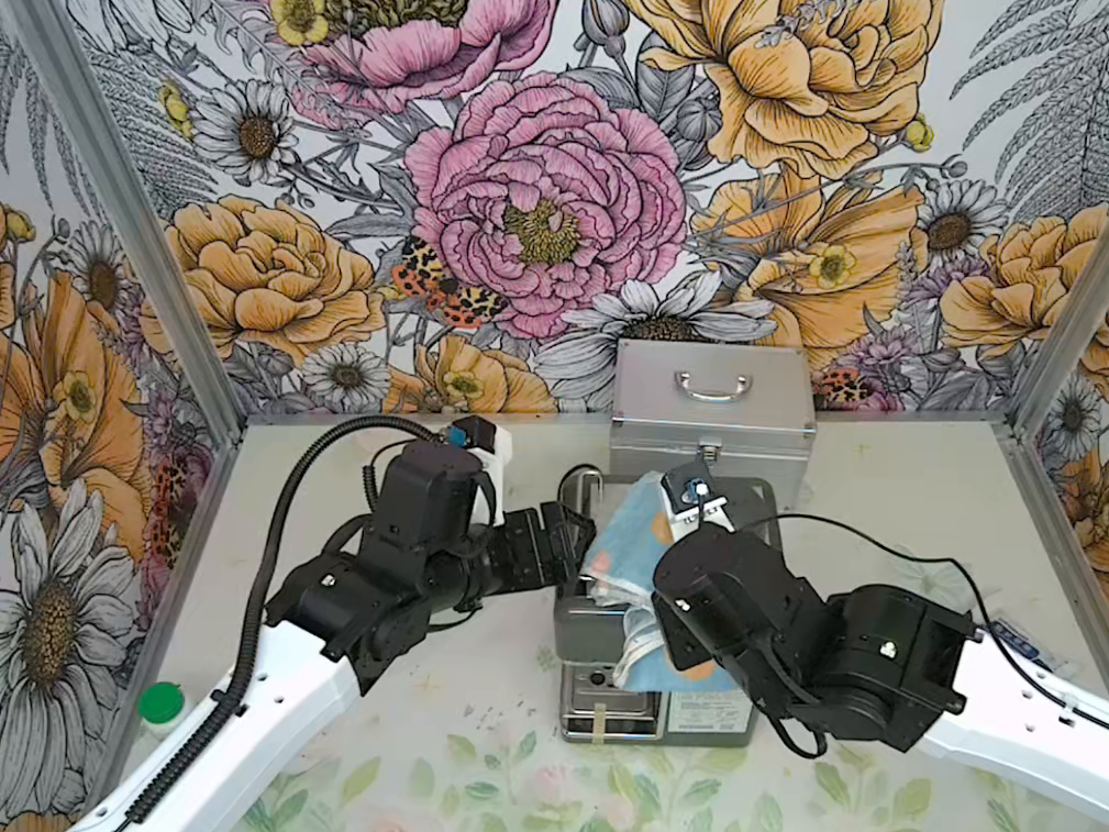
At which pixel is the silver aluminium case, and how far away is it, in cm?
(724, 410), 104.3 cm
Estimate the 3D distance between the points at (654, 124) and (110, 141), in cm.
60.5
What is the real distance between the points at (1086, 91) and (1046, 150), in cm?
6.7
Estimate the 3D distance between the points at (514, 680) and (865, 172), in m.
0.723
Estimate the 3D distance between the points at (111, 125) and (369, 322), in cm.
35.9
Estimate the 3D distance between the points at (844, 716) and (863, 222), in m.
0.758
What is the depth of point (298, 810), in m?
0.877
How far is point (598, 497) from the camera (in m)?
0.802
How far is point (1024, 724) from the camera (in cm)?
43.5
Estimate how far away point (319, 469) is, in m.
0.666
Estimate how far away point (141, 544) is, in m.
1.048
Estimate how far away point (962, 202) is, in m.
1.015
